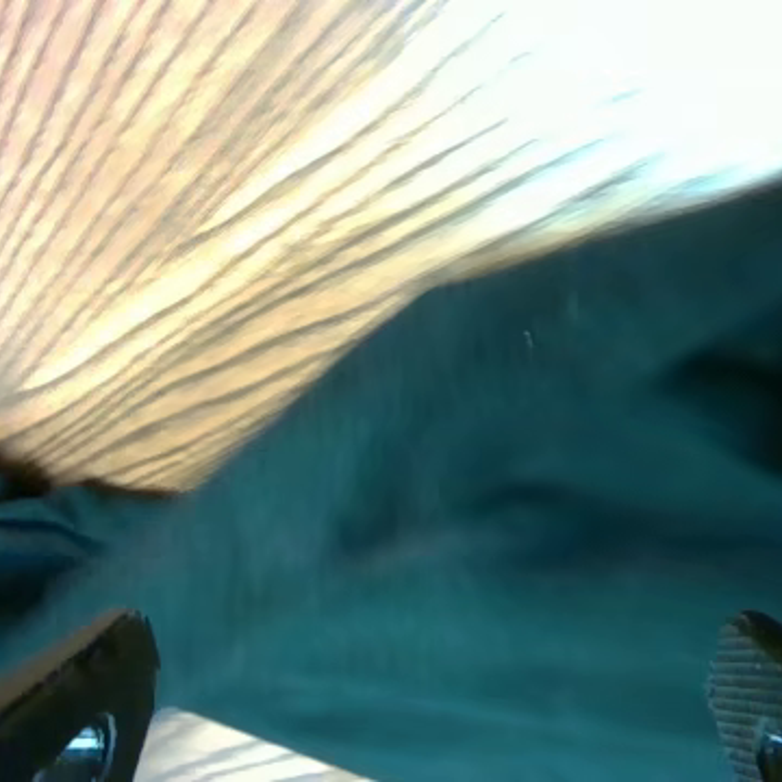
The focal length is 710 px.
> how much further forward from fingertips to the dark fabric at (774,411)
approx. 5.4 centimetres
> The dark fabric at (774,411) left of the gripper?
no
